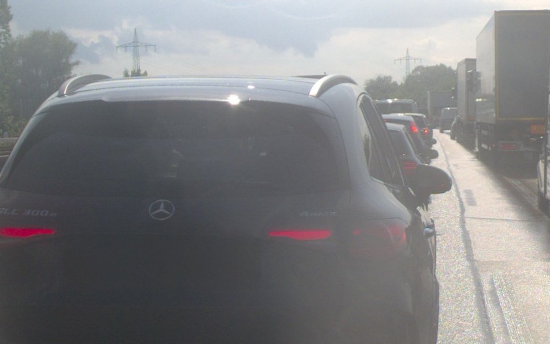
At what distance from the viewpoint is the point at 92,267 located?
5935mm

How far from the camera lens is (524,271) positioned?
1694 cm

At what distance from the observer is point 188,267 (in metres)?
5.98

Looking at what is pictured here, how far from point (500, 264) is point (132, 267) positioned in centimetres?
1186

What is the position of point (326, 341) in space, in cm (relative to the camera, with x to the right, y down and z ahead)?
(17, 56, 584)

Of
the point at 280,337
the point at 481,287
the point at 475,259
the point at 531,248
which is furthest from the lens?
the point at 531,248

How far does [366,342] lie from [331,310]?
6.1 inches

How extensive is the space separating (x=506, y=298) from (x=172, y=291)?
9.01 metres

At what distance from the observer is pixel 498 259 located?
17977mm

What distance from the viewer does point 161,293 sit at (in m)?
5.99

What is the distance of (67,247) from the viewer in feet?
19.7

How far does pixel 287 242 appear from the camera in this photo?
19.1 ft

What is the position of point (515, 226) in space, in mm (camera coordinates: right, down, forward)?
(3148, 712, 23045)

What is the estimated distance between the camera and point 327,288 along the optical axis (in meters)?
5.88

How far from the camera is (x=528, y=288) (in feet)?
49.7

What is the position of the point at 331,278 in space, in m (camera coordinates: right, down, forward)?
(0.19, 0.35, 5.86)

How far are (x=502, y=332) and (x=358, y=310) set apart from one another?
6658 millimetres

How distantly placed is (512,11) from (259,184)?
122 feet

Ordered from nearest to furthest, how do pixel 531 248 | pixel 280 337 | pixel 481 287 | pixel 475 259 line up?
1. pixel 280 337
2. pixel 481 287
3. pixel 475 259
4. pixel 531 248

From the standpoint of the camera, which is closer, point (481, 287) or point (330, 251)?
point (330, 251)

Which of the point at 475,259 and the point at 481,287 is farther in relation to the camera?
the point at 475,259

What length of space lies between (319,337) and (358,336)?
0.13 metres
